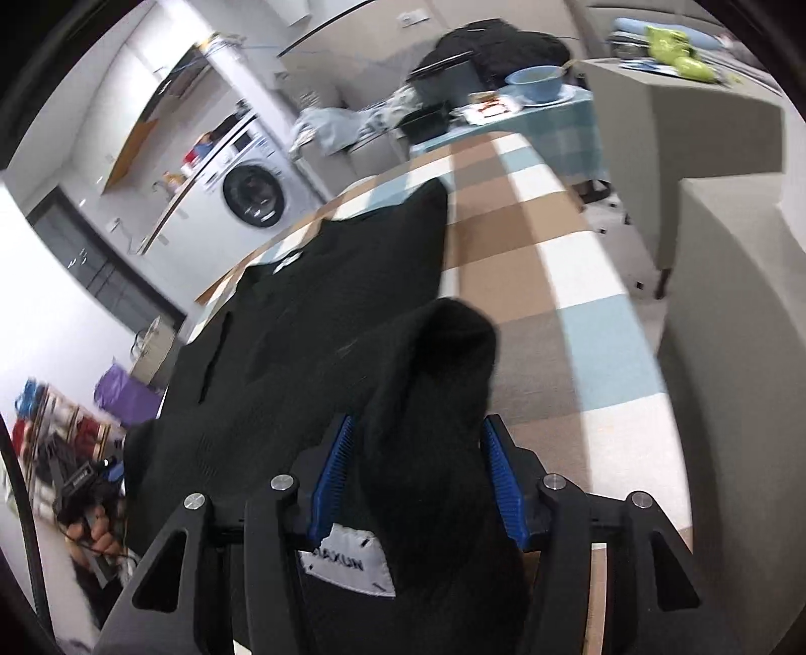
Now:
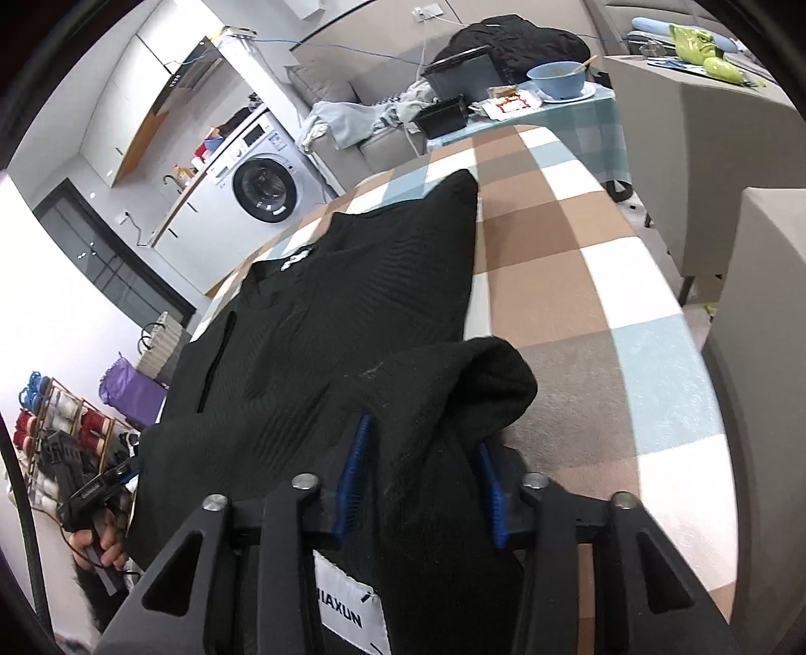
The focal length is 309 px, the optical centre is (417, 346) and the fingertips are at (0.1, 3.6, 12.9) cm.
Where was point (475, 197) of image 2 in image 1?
[446, 203]
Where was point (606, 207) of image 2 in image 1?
[563, 206]
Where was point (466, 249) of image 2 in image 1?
[436, 250]
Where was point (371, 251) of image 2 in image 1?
[355, 253]
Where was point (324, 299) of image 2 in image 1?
[312, 298]
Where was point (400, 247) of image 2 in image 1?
[381, 248]
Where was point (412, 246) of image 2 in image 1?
[391, 248]
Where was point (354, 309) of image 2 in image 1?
[341, 306]
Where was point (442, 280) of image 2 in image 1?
[415, 277]
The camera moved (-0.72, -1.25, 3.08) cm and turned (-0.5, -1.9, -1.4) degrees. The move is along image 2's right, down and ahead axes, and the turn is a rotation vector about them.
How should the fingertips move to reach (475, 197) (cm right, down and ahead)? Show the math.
Same point in image 1: (446, 203)
Lens distortion: too large to triangulate
Estimated depth: about 23.4 cm
Right of the camera: about 4.9 cm
Down from the camera: about -12.5 cm
From the fingertips = (right, down, depth) - fingertips = (4.9, -12.5, 23.4) - (0.1, 3.6, 12.9) = (4.8, -16.1, 10.5) cm
Is that point where the fingertips would close? no
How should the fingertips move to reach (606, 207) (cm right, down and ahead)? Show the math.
Same point in image 1: (563, 206)
Lens distortion: too large to triangulate
Estimated depth: about 17.5 cm
Right of the camera: about 13.7 cm
Down from the camera: about -10.0 cm
From the fingertips = (right, down, depth) - fingertips = (13.7, -10.0, 17.5) - (0.1, 3.6, 12.9) = (13.6, -13.6, 4.6) cm
Is that point where the fingertips would close? no
